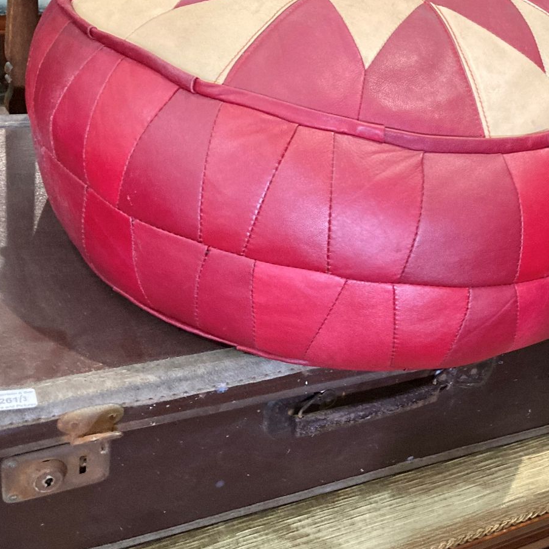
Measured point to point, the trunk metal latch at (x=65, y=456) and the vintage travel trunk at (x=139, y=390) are 68 mm apart.
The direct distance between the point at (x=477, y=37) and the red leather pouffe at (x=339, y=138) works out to 138 mm.
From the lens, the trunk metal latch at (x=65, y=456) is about 906 mm away.
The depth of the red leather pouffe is 874 mm.
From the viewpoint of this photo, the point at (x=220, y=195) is 874 mm away.
